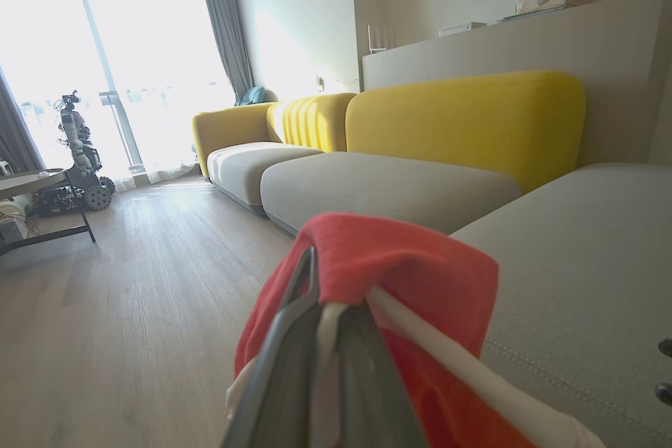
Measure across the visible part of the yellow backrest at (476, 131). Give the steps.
Actual size ≈ 117.6 cm
Edges: (346, 131), (582, 131)
Size in the image = 582 - 346 = 236 px
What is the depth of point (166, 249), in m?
1.737
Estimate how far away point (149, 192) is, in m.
3.201
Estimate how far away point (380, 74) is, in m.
2.019
